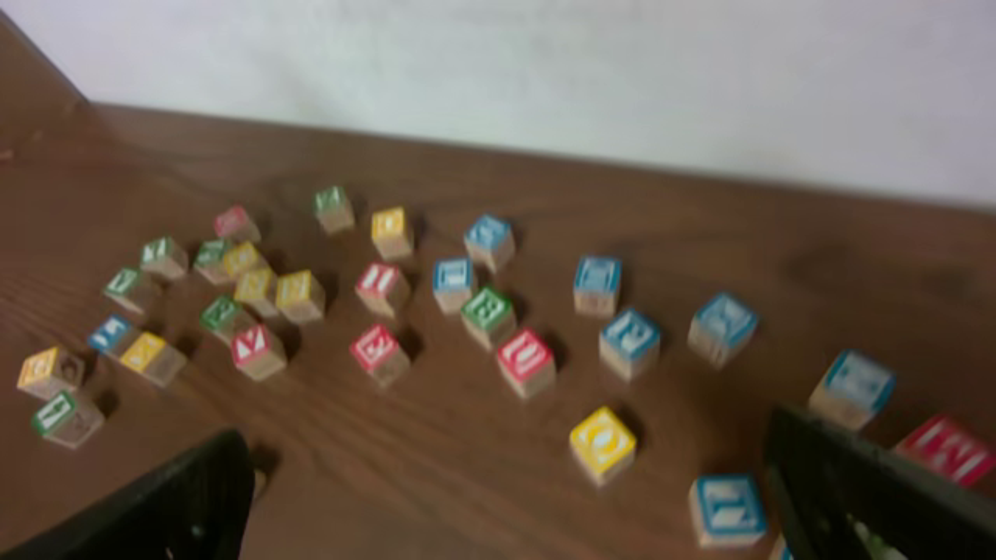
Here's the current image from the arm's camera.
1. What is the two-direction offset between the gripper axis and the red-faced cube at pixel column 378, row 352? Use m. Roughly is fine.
0.09 to the left, then 0.13 down
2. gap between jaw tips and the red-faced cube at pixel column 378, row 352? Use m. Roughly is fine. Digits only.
0.29
